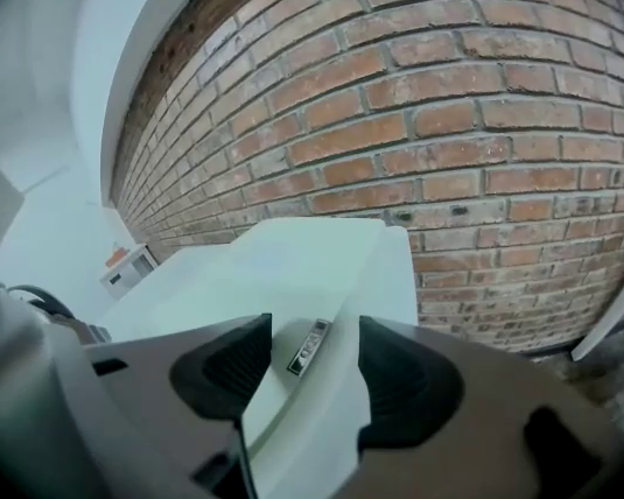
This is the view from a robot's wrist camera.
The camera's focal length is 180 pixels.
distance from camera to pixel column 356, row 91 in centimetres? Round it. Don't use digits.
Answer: Twenty-two centimetres
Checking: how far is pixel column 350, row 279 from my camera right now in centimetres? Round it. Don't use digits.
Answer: Thirteen centimetres
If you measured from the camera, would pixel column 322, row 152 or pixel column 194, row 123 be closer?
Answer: Pixel column 322, row 152
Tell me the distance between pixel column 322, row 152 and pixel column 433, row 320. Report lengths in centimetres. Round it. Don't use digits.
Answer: Fifty-six centimetres
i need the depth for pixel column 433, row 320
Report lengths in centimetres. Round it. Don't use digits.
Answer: Forty-six centimetres
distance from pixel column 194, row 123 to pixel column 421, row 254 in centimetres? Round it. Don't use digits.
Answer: Seventy centimetres
